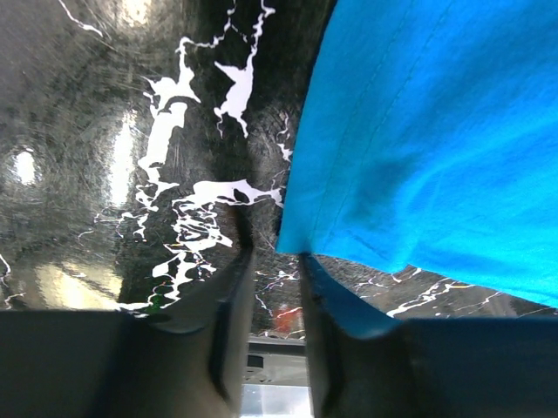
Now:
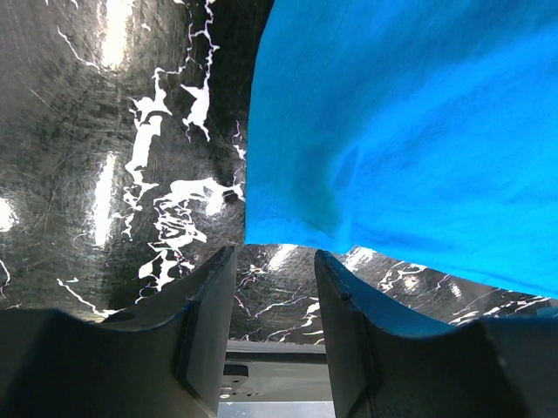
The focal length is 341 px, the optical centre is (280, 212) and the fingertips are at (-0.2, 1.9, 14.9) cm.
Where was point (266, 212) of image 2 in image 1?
[307, 223]
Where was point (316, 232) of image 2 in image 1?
[363, 249]
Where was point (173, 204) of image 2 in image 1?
[196, 206]
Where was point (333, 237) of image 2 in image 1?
[387, 258]
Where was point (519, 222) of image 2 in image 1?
out of view
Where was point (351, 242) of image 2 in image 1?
[407, 263]
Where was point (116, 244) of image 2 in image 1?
[127, 243]
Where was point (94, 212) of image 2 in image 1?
[101, 211]
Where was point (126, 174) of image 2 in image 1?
[140, 171]
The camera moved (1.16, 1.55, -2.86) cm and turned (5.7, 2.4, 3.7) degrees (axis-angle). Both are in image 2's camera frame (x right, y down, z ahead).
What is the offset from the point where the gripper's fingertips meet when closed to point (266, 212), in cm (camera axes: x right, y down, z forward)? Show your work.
Same point in image 1: (307, 223)
Lens distortion: small
Corrected for the turn = (307, 223) rotated by (-5.7, -2.4, -3.7) degrees = (295, 256)
Shift in y = 256 - 212 = 44 px
Pixels from centre = 256 - 212 = 44 px
Depth = (focal length * move down - pixels from centre * move ahead) / shift = (341 * 1.55 - 44 * (-2.86)) / 44 = (528.55 - (-125.84)) / 44 = 654.39 / 44 = 14.9 cm
Right of the camera = (x - centre x) * depth / focal length = (266 - 280) * 14.9 / 341 = -0.6 cm
Down from the camera = (y - centre y) * depth / focal length = (212 - 212) * 14.9 / 341 = 0.0 cm
From the fingertips = (right, down, depth) - fingertips = (-0.6, 0.0, 14.9) - (-0.2, 1.9, 14.9) = (-0.4, -1.9, 0.0) cm
Would the fingertips close on that exact spot? maybe
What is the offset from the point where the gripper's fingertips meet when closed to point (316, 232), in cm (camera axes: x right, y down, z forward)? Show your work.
Same point in image 1: (363, 249)
Lens distortion: small
Corrected for the turn = (363, 249) rotated by (-5.7, -2.4, -3.7) degrees = (352, 278)
Shift in y = 278 - 232 = 46 px
Pixels from centre = 278 - 212 = 66 px
Depth = (focal length * move down - pixels from centre * move ahead) / shift = (341 * 1.55 - 66 * (-2.86)) / 46 = (528.55 - (-188.76)) / 46 = 717.31 / 46 = 15.6 cm
Right of the camera = (x - centre x) * depth / focal length = (316 - 280) * 15.6 / 341 = 1.6 cm
Down from the camera = (y - centre y) * depth / focal length = (232 - 212) * 15.6 / 341 = 0.9 cm
From the fingertips = (right, down, depth) - fingertips = (1.6, 0.9, 15.6) - (-0.2, 1.9, 14.9) = (1.8, -1.0, 0.7) cm
Would the fingertips close on that exact spot? maybe
